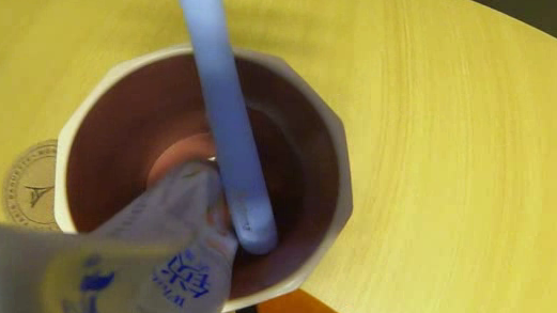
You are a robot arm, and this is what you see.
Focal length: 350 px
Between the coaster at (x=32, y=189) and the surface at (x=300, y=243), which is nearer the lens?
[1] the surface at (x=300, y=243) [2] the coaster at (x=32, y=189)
1

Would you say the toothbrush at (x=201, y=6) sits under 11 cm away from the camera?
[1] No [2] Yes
2

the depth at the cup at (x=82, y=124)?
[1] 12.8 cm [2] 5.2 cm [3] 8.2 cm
3

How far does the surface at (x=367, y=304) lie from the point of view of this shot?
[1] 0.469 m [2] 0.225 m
2

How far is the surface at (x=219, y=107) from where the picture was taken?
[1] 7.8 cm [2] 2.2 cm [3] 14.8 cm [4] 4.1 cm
1

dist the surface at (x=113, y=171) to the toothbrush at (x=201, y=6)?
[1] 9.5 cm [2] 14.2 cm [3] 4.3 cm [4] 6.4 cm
4

